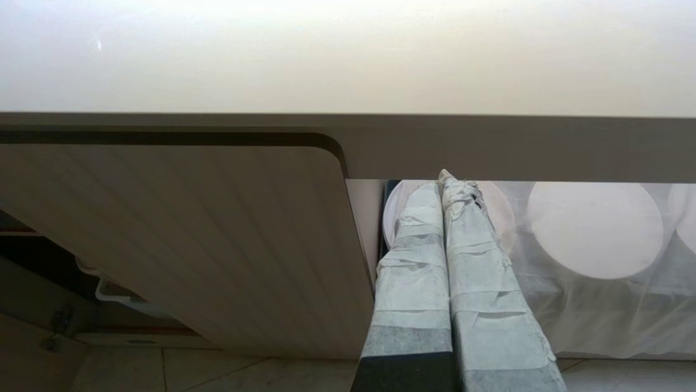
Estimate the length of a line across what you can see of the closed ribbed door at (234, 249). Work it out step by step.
Physical size ≈ 39.8 cm
Endpoints: (55, 242), (361, 254)
Size in the image = sqrt((361 - 55)^2 + (254 - 242)^2) = 306 px
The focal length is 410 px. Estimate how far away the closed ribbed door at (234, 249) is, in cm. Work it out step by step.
Distance from the camera = focal length * physical size / size in the image = 410 * 39.8 / 306 = 53.3 cm
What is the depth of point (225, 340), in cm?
95.2
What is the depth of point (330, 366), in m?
1.09
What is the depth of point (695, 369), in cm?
106.1
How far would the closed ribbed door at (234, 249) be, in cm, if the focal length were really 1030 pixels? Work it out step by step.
Distance from the camera = focal length * physical size / size in the image = 1030 * 39.8 / 306 = 134.0 cm
